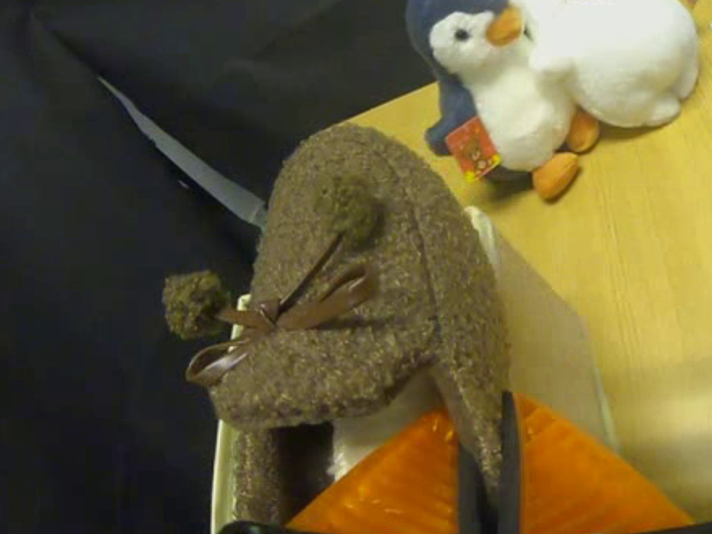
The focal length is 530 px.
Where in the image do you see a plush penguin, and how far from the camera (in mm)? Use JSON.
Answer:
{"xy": [487, 76], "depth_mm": 387}

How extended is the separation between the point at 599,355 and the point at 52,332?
0.71 m

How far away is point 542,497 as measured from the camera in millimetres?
95

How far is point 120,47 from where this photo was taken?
76.1 centimetres

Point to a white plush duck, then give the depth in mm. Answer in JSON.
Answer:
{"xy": [614, 36], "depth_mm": 341}

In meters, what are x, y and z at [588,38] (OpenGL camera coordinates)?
(0.176, 0.205, -0.349)

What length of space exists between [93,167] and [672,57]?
81.2 cm

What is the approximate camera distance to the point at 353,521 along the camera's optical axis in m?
0.10

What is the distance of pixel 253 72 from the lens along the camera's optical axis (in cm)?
79.1

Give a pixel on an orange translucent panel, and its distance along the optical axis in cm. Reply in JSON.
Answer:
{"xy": [573, 489], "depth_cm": 9.5}

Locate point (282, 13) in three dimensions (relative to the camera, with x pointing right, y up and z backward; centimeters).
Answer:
(-12.8, 41.5, -69.7)

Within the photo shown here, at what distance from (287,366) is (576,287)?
1.035 ft

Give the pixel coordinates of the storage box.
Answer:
(559,339)

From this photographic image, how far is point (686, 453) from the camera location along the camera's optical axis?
0.917 feet

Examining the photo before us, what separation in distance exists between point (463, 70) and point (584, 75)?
0.10m

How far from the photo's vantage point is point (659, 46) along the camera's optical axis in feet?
1.11

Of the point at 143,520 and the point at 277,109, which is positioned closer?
the point at 143,520

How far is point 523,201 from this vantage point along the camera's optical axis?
479 mm

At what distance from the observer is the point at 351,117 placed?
0.85 metres

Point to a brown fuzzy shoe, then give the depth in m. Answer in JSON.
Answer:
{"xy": [369, 303], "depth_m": 0.150}

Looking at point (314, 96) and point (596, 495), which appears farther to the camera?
point (314, 96)
